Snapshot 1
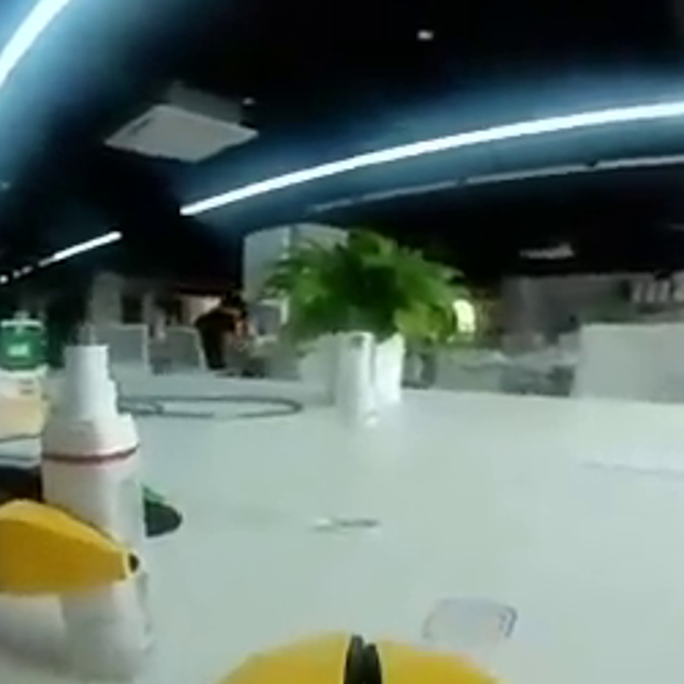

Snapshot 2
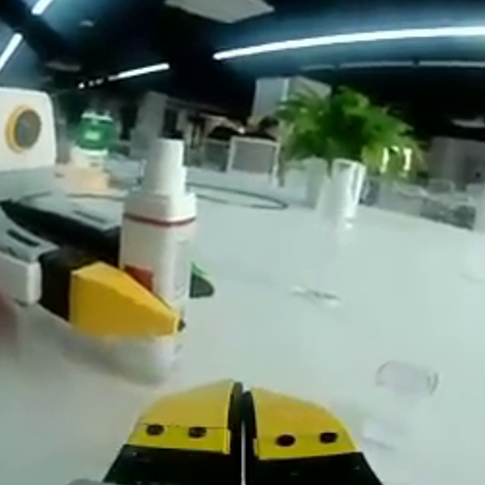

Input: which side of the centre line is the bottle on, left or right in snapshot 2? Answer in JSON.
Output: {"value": "left"}
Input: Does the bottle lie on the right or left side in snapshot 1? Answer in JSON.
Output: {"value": "left"}
